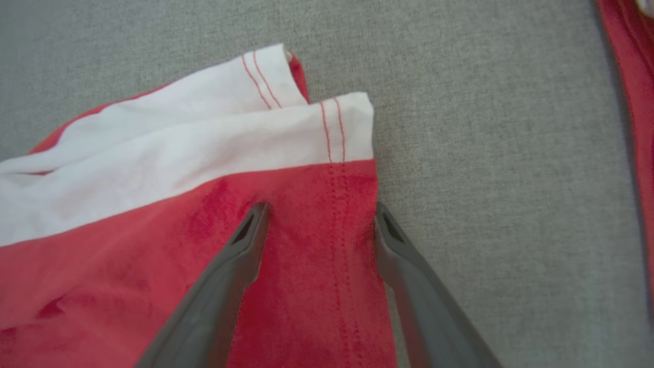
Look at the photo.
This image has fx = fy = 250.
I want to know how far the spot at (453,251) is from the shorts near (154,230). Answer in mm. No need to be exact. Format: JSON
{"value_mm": 118}
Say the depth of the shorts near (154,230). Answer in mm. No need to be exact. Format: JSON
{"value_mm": 100}
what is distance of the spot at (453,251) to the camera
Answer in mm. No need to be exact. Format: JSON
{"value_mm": 94}
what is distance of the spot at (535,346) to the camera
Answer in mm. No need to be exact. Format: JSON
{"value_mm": 90}
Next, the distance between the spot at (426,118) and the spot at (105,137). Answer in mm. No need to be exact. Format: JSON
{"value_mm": 136}
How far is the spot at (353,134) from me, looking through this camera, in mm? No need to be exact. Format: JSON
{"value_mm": 91}
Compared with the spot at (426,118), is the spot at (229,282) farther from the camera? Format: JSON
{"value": false}
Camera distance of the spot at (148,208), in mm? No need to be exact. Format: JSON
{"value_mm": 103}
